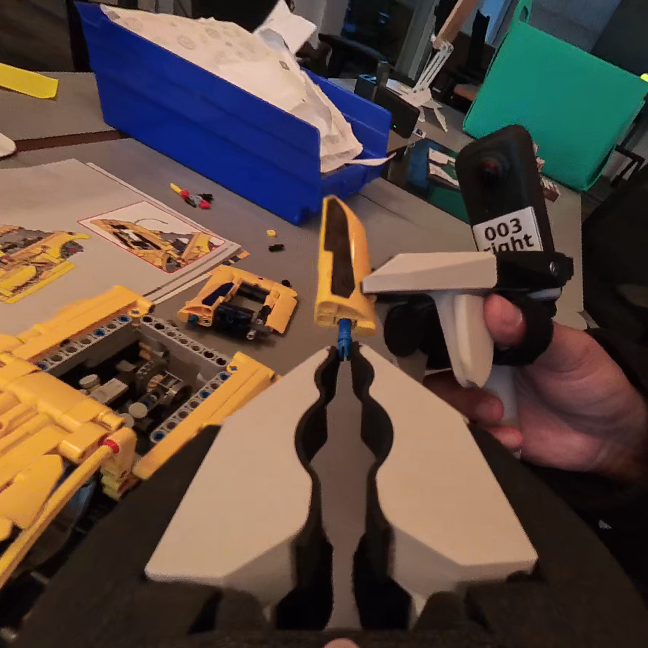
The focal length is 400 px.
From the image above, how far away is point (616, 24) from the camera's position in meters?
5.013

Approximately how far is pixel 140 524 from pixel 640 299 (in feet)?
2.966

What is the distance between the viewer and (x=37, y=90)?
0.538 meters

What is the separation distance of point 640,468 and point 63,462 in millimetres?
307

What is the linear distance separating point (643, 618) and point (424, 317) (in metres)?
0.169

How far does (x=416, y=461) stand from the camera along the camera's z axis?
3.16 inches

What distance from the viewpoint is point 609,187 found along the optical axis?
456.0 cm

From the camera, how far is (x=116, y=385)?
7.46 inches

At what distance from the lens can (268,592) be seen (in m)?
0.063

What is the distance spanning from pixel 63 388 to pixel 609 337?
298mm

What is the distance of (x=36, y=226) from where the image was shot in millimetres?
337

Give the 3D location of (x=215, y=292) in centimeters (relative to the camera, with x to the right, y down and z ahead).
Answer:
(-8.0, -1.8, 31.5)

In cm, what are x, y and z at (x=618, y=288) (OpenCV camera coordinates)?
(55.7, -5.9, 73.9)

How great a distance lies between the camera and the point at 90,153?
18.12 inches

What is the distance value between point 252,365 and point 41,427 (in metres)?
0.100

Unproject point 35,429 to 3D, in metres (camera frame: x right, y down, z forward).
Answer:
(-0.100, 0.039, 0.143)

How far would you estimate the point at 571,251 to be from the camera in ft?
2.414
